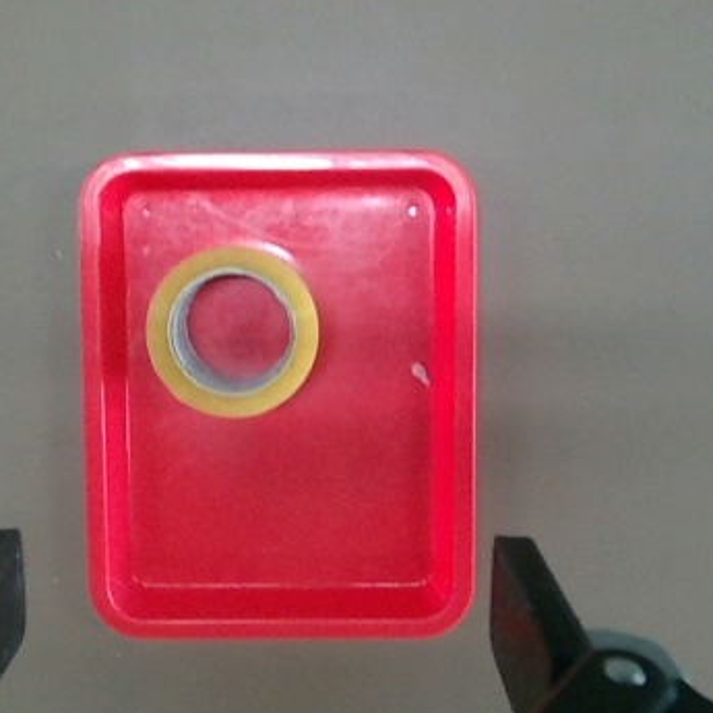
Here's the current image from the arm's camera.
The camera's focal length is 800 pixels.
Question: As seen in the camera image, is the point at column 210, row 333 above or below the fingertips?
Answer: above

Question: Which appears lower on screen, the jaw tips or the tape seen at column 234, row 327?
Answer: the jaw tips

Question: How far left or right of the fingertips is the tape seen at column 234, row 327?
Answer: left: 4 cm

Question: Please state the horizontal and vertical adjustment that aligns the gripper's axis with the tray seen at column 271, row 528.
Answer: left: 2 cm, down: 18 cm

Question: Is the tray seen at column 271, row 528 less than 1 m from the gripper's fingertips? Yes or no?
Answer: yes

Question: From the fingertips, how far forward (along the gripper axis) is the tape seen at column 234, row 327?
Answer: approx. 40 cm

